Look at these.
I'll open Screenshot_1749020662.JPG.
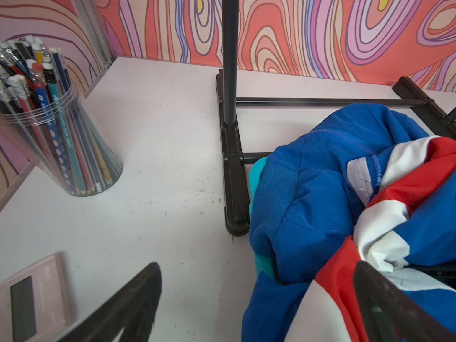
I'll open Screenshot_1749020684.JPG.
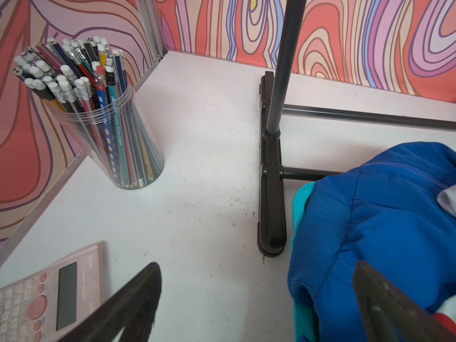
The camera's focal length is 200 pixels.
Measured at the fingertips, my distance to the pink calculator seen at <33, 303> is 29.4cm.
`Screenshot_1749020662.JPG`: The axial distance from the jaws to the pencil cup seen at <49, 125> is 14.7cm.
